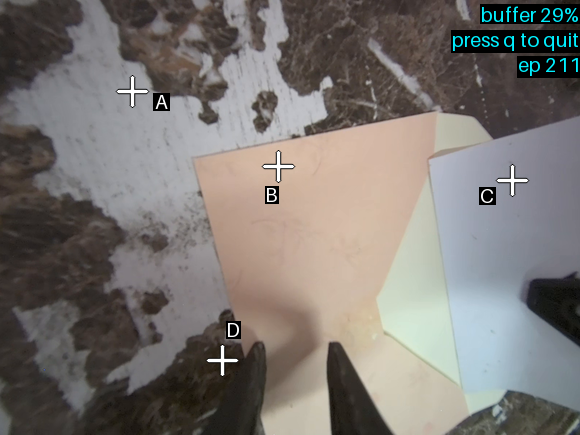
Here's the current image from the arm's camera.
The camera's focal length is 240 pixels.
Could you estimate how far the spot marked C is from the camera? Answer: 4.4 inches
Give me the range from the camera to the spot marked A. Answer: 3.1 inches
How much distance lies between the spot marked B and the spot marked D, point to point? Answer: 2.9 inches
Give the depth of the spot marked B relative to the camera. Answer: 3.7 inches
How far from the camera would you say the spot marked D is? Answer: 3.7 inches
